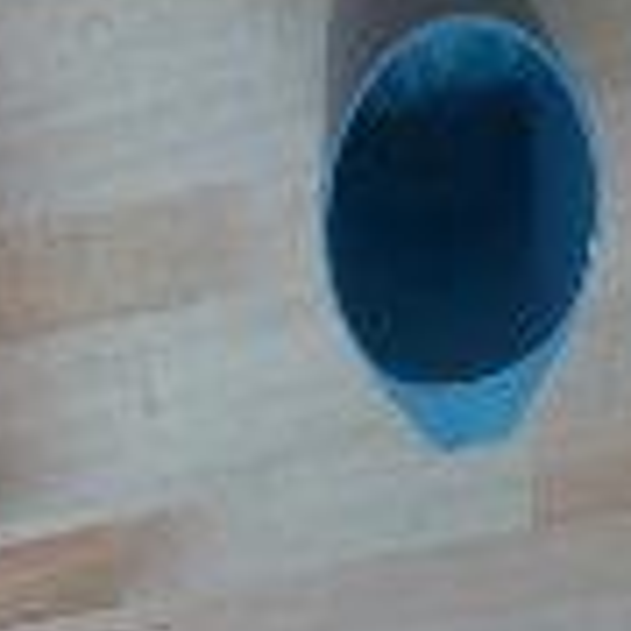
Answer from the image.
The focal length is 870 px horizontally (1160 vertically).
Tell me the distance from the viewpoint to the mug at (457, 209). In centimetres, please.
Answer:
Maybe 33.4 cm.
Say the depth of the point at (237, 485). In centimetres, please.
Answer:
The camera is 39.2 cm from the point at (237, 485).
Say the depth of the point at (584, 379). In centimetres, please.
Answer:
Close to 37.0 cm.
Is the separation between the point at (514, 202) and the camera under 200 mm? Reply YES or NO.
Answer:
NO
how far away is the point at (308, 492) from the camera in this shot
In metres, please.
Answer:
The depth is 0.392 m.
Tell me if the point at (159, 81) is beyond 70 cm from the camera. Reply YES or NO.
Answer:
NO
